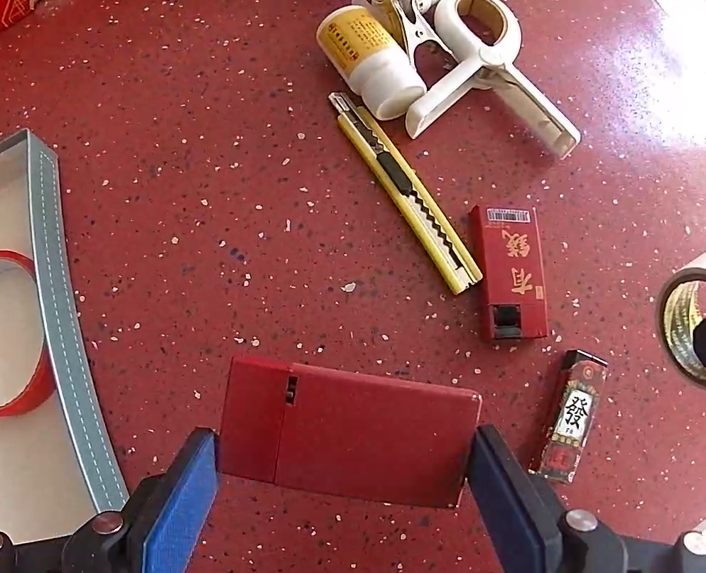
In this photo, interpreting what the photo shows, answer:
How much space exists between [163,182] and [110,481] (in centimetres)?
17.1

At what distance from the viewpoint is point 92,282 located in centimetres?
22.2

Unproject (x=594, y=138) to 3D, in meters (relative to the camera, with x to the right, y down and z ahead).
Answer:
(0.176, -0.112, 0.273)

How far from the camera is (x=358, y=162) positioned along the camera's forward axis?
0.250 m

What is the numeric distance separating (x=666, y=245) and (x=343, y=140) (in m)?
0.242

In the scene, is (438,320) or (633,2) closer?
(438,320)

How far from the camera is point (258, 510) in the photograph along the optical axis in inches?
7.64

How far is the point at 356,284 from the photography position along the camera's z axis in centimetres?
23.6

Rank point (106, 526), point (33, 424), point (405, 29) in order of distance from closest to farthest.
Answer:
point (106, 526) → point (33, 424) → point (405, 29)

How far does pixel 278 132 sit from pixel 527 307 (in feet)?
0.579

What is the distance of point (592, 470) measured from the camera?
22.4 cm

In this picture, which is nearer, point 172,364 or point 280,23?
point 172,364

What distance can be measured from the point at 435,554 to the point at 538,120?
0.274 m

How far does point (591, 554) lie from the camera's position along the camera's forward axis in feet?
0.189

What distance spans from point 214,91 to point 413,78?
0.126 meters

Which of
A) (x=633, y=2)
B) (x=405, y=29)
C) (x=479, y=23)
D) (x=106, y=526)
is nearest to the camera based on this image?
(x=106, y=526)

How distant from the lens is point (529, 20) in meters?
0.296

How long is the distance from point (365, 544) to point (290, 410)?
13.1cm

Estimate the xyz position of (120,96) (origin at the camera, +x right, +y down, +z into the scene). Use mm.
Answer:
(-157, -133, 249)

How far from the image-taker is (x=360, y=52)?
230mm

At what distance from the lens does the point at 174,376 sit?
217mm

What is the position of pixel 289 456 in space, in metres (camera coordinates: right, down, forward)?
(-0.016, 0.044, 0.106)
